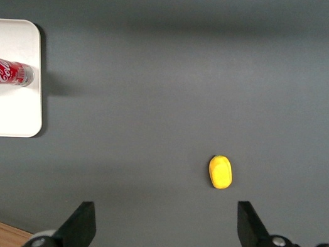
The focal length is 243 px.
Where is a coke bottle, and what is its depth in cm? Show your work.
Pixel: (3, 72)
Edges: (2, 83), (5, 60)
Apparent span = √((5 − 2)² + (83 − 60)²) = 23 px
True span ≈ 4.4 cm
Depth = focal length × true span ÷ apparent span = 243 × 4.4 ÷ 23 = 46.5 cm
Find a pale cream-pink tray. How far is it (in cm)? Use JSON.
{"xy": [3, 113], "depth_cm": 56.3}
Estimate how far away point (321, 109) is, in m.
0.592
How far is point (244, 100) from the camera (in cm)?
58.3
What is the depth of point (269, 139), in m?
0.596
